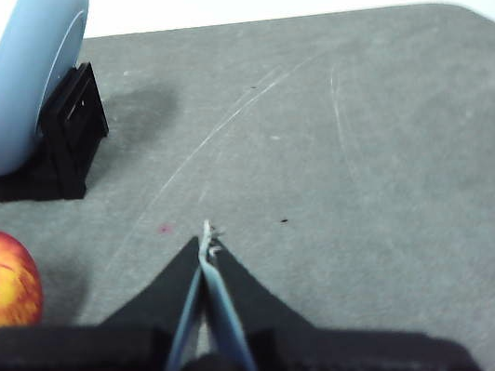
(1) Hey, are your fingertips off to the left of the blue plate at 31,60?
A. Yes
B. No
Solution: B
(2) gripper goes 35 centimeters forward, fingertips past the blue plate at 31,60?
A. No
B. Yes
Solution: B
